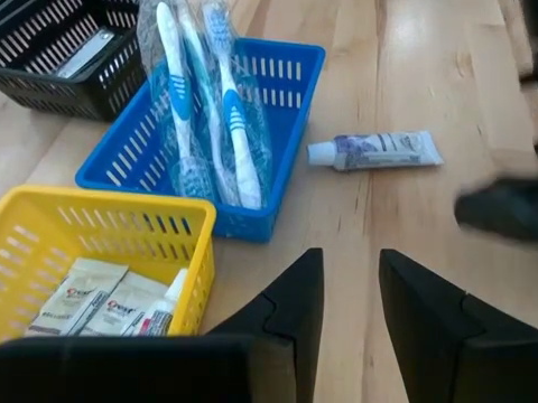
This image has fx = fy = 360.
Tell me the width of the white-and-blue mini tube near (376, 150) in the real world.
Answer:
1.0 inches.
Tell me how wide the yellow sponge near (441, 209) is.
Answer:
The camera can't see the yellow sponge from here.
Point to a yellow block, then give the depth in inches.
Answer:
I don't see a yellow block.
